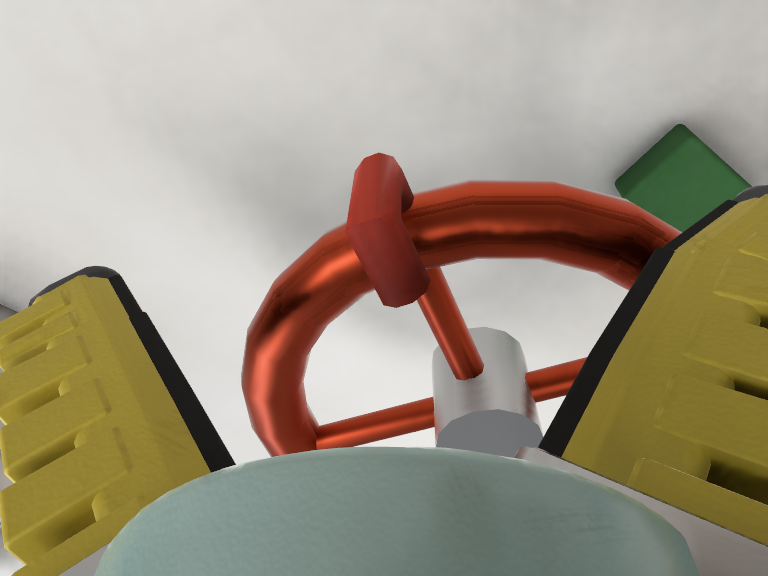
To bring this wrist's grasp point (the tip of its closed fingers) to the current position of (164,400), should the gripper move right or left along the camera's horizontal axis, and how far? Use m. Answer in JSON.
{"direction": "left", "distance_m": 0.037}

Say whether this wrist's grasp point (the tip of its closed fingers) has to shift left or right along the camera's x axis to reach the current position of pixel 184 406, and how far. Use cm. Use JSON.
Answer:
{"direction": "left", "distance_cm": 3.4}

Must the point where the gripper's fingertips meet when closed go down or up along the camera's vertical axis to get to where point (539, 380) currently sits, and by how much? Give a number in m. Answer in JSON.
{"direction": "down", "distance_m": 0.023}

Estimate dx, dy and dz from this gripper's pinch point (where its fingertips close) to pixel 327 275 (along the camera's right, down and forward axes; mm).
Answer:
(-16, -2, -4)

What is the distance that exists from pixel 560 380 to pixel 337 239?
66mm

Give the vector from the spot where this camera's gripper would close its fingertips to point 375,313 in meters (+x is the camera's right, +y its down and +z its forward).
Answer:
(-0.008, 0.012, 0.136)

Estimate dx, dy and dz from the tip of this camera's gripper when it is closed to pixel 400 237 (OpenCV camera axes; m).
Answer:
(-0.002, -0.008, -0.026)

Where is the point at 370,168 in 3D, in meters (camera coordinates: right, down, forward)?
(-0.003, -0.022, 0.104)

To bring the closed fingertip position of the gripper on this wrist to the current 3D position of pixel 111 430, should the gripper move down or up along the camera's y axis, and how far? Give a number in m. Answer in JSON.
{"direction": "down", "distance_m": 0.020}

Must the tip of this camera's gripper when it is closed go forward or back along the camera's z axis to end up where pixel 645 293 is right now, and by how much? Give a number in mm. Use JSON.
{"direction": "back", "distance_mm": 35}

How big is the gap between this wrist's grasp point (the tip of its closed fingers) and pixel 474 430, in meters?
0.040

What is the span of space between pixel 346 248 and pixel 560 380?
0.065 metres

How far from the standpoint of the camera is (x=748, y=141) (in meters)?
0.200

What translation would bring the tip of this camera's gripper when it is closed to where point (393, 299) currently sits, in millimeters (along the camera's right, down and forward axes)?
(-3, 2, -21)

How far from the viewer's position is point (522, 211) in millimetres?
105

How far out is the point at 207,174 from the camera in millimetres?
214

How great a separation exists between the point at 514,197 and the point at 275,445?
9.0cm

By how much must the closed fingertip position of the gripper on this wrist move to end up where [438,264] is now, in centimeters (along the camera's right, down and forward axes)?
(0.6, -0.5, -0.6)

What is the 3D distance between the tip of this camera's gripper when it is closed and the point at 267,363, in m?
0.038

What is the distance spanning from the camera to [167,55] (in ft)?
0.615
